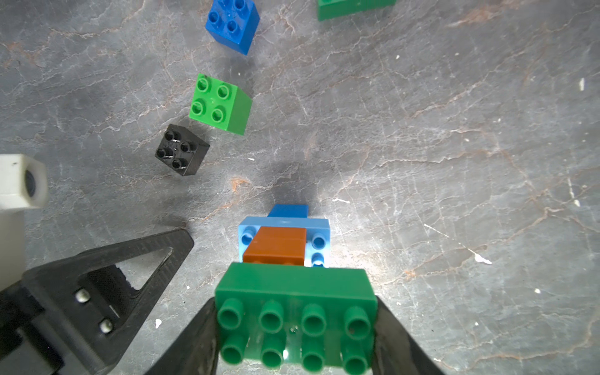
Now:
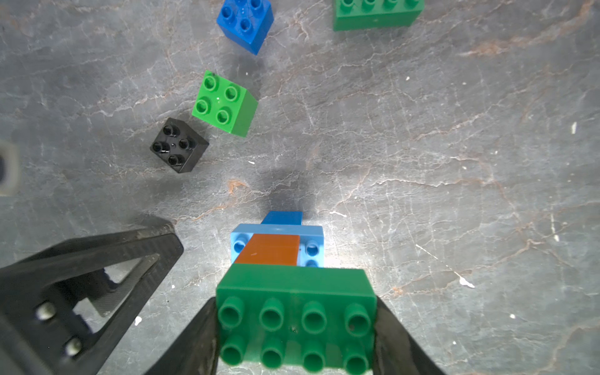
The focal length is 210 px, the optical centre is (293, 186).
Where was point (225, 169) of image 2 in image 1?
[227, 169]
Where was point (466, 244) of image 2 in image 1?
[477, 219]
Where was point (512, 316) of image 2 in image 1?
[537, 291]
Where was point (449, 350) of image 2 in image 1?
[471, 332]
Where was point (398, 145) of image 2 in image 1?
[395, 124]
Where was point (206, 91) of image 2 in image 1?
[199, 93]
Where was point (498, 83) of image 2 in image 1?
[493, 49]
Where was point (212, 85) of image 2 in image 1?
[205, 87]
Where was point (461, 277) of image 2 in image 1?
[476, 254]
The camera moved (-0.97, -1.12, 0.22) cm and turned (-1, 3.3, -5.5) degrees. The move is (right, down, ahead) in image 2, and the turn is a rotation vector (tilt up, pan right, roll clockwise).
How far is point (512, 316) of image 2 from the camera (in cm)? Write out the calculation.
In image 1: (537, 291)
Lens distortion: small, but non-square pixels can throw off triangulation
Depth by eye: about 20.0 cm
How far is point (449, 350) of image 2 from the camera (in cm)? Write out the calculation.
In image 1: (471, 332)
Lens distortion: small, but non-square pixels can throw off triangulation
Depth by eye: about 20.7 cm
